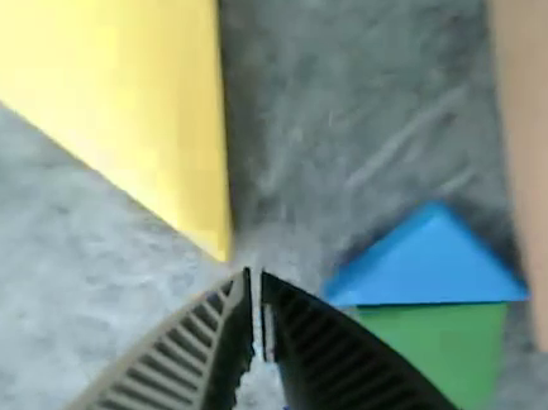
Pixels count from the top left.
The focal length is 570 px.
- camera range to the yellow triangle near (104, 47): 10.3cm
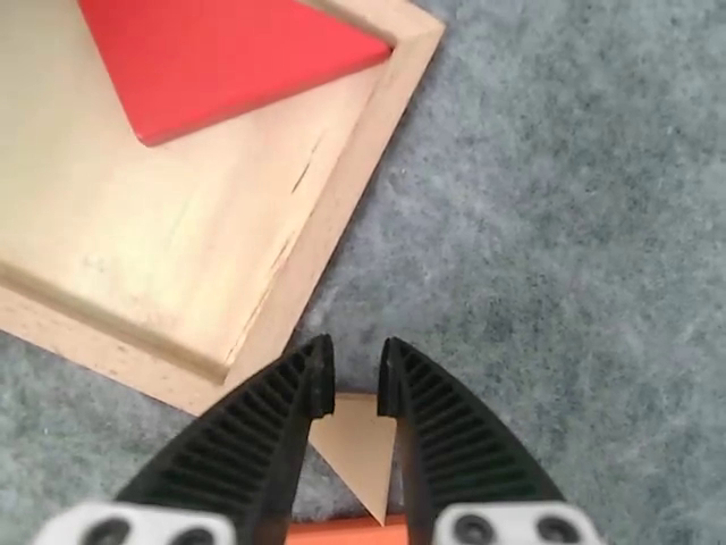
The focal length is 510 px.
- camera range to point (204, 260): 14.0cm
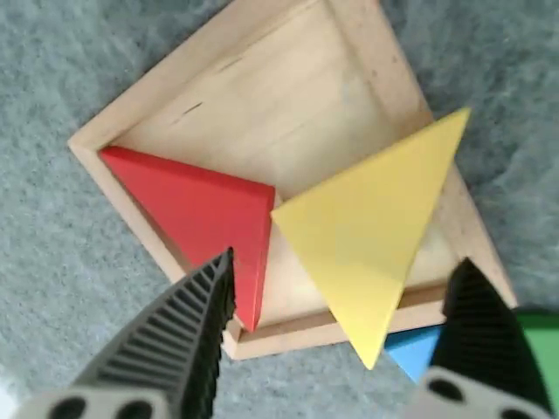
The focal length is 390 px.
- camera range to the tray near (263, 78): 12.5cm
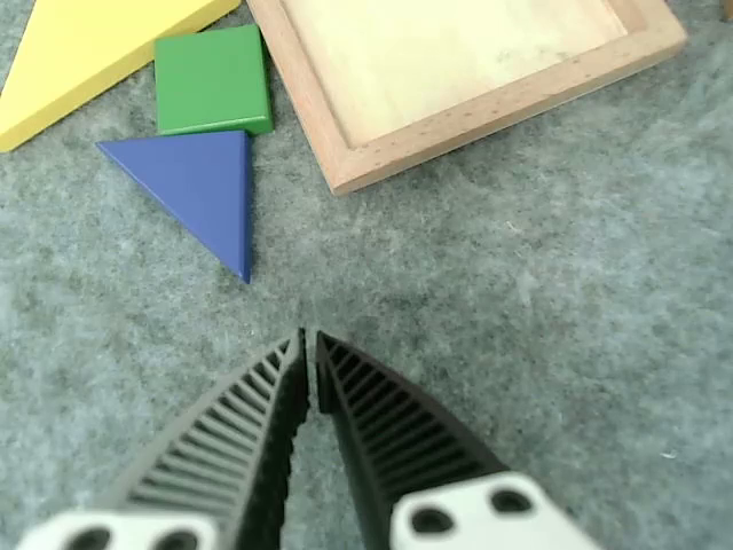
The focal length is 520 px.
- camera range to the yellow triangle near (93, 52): 15.9cm
